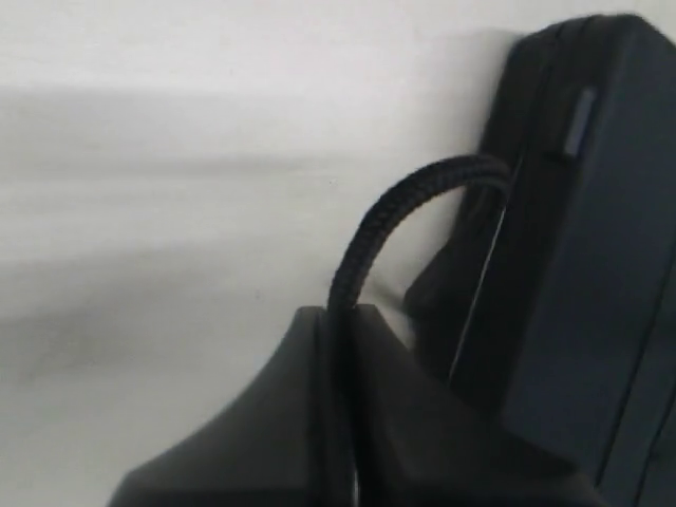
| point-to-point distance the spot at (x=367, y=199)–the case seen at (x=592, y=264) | 0.095 m |
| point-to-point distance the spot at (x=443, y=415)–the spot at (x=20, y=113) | 0.160 m |
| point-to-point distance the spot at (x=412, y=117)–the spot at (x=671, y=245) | 0.128 m |
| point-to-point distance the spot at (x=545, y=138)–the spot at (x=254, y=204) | 0.121 m |
